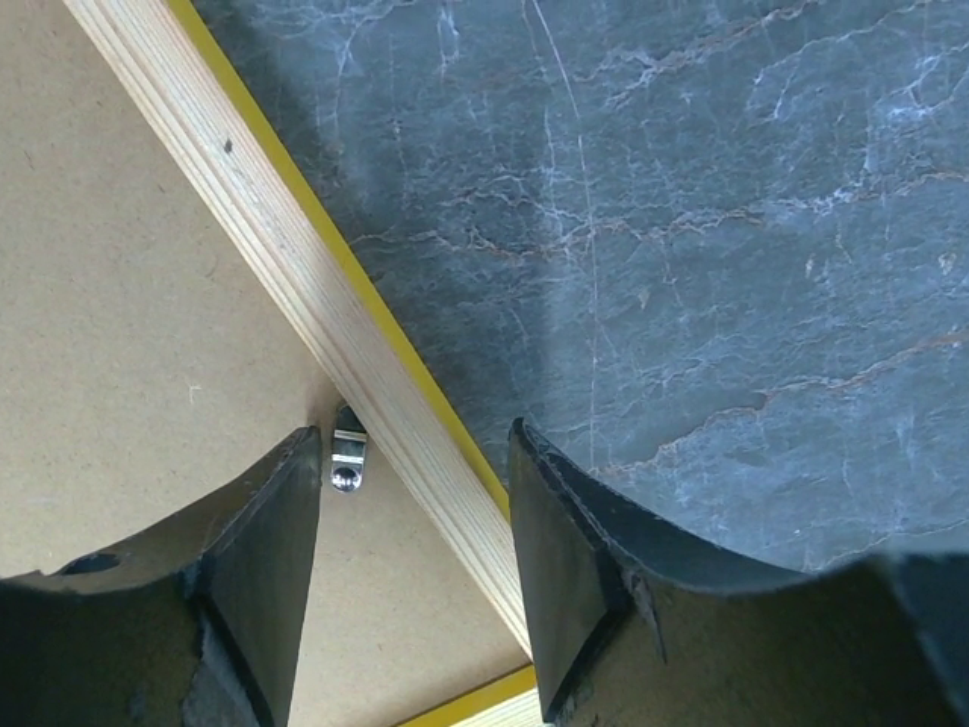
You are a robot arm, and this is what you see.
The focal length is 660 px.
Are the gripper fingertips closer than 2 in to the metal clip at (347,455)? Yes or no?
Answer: yes
